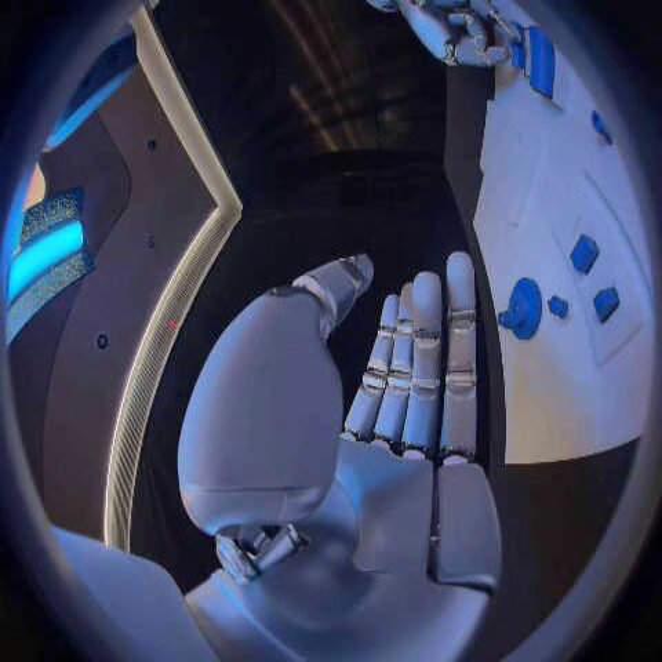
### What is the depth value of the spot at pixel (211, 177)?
108.7 cm

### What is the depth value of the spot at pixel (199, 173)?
104.1 cm

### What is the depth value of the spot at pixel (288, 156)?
106.2 cm

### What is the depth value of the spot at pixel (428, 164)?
83.7 cm

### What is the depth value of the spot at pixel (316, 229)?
90.7 cm

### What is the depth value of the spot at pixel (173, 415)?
82.8 cm

